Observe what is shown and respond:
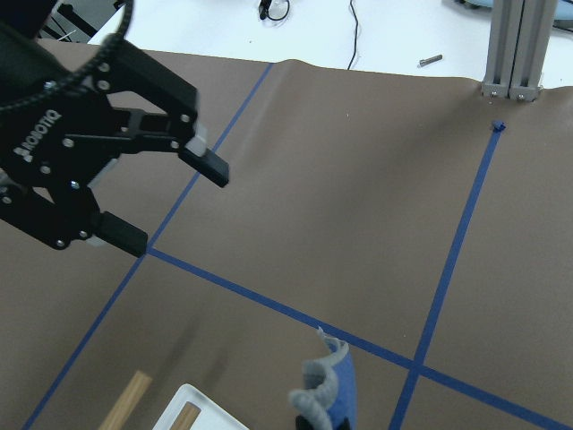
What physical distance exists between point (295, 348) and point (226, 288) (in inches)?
4.94

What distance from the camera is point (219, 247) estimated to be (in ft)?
1.91

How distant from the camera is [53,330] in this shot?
0.60 meters

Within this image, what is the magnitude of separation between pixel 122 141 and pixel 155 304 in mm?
355

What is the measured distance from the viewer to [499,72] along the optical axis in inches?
21.40

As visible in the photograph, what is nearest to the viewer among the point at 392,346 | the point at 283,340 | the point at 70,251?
the point at 392,346

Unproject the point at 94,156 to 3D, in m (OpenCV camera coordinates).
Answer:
(-0.123, -0.037, 0.264)

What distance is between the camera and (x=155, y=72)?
25.4 centimetres

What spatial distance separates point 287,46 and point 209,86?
276 mm

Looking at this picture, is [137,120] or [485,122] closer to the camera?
[137,120]

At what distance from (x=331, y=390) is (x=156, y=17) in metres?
1.31

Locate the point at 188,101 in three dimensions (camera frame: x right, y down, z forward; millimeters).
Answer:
(-63, -72, 265)

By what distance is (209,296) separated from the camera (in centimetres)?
54.5

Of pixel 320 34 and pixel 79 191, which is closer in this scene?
pixel 79 191

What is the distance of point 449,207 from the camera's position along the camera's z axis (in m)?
0.51

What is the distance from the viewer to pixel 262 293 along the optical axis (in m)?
0.52

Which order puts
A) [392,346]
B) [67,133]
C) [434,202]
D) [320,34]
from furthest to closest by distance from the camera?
[320,34] → [434,202] → [392,346] → [67,133]

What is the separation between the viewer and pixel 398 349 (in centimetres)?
43.7

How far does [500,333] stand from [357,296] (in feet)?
0.49

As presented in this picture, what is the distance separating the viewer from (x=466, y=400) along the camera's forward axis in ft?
1.29

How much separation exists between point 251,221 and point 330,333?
201 mm

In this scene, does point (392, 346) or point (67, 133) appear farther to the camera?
point (392, 346)

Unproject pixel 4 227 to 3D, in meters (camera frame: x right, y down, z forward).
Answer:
(-0.524, 0.025, 0.762)
